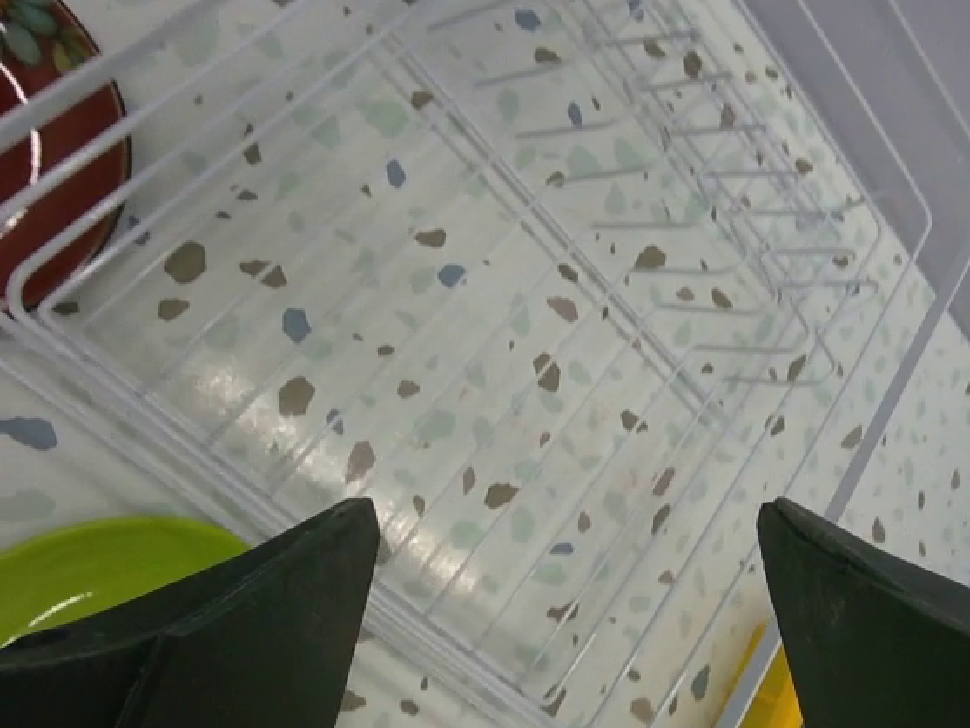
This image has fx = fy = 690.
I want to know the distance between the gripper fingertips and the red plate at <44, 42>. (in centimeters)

27.7 centimeters

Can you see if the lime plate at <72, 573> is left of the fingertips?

yep

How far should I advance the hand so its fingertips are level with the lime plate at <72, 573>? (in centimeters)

3.9 centimeters

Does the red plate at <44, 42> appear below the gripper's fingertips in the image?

nope

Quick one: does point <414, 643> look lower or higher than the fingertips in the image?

lower

